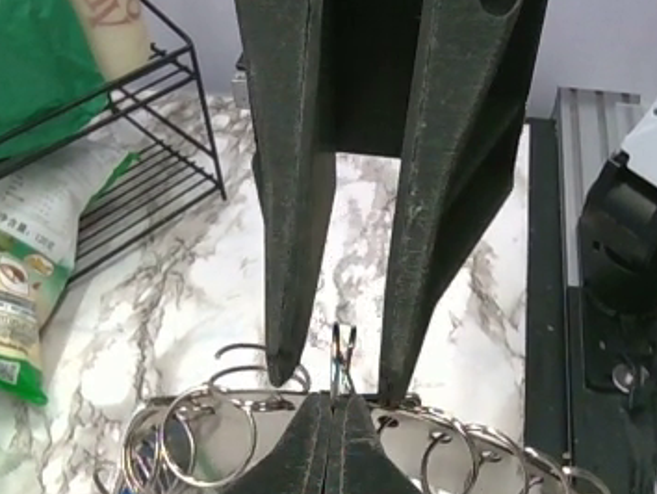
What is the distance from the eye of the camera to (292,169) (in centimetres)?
15.0

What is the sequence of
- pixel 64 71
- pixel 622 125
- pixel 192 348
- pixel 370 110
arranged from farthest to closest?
pixel 622 125 → pixel 192 348 → pixel 64 71 → pixel 370 110

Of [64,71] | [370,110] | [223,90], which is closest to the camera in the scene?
[370,110]

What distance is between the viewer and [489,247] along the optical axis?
679 mm

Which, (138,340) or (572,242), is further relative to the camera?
(572,242)

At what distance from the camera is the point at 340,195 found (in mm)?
737

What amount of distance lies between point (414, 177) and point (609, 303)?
1.687 feet

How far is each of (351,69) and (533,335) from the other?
474 millimetres

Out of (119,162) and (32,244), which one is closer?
(32,244)

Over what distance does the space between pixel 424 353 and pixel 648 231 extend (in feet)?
0.653

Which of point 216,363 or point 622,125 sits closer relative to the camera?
point 216,363

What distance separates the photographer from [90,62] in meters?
0.593

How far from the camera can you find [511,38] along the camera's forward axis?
5.42 inches

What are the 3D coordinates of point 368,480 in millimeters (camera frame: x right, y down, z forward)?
(5, 31, 94)

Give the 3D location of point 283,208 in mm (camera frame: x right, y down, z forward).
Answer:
(-9, -8, 151)

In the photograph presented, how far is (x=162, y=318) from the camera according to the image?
2.085 feet

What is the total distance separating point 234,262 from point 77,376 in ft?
0.559

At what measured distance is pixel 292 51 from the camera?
14.6 centimetres

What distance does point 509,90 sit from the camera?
143 millimetres

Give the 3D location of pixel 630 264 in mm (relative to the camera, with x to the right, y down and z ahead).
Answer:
(233, 13, 551)

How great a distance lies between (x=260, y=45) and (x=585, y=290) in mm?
538

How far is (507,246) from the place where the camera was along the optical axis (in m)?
0.681

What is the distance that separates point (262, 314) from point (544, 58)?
44.4 cm
